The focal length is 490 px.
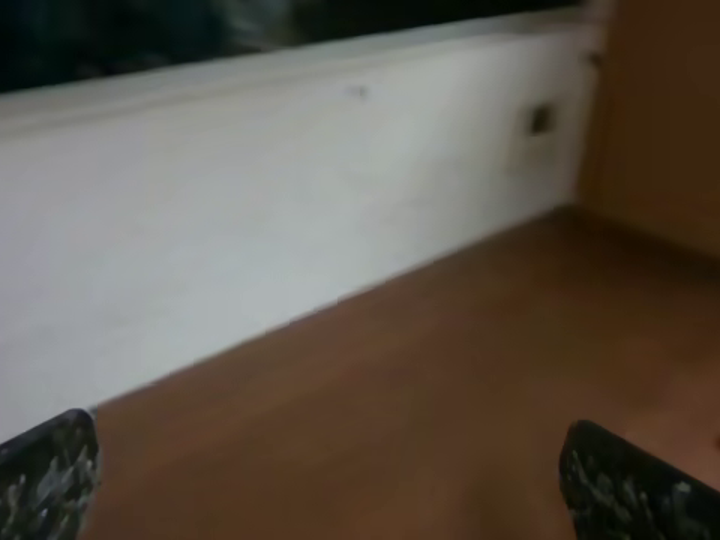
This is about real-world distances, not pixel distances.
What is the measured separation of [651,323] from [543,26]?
52.7cm

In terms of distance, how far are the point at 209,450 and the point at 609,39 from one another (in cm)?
98.5

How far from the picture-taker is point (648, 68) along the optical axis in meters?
0.89

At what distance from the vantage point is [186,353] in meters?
0.68

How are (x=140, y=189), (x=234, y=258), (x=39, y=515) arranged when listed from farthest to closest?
(x=234, y=258) > (x=140, y=189) > (x=39, y=515)

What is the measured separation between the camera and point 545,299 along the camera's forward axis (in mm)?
808

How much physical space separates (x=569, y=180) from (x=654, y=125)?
0.20 metres

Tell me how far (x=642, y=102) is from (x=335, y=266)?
656 mm

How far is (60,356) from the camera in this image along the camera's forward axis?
574 mm

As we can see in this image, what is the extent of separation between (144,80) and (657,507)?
1.902 ft

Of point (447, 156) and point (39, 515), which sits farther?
point (447, 156)

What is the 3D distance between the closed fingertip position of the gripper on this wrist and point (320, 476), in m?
0.49

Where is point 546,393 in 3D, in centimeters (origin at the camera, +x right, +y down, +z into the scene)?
(24.1, 16.0, 63.8)

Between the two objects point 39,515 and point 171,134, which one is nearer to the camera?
point 39,515

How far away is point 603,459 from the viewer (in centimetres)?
8.5

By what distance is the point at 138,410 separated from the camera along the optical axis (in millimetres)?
620

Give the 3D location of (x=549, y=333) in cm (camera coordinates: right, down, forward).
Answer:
(28.1, 9.5, 73.5)

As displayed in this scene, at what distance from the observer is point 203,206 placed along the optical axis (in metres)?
0.60

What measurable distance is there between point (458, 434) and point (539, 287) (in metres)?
0.36

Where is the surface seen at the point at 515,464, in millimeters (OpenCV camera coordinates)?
(173, 217, 550)

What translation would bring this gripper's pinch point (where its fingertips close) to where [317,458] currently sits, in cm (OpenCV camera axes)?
(-4.5, 18.3, 46.4)

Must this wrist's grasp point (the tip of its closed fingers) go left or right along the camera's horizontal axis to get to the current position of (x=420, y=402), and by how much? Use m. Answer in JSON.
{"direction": "right", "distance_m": 0.082}

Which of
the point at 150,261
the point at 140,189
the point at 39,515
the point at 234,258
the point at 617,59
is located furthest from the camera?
the point at 617,59

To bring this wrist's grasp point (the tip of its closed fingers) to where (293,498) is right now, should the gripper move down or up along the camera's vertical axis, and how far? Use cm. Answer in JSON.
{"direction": "down", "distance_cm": 21.1}

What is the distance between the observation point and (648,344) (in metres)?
0.71

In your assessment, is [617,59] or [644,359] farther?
[617,59]

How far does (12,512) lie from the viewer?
68mm
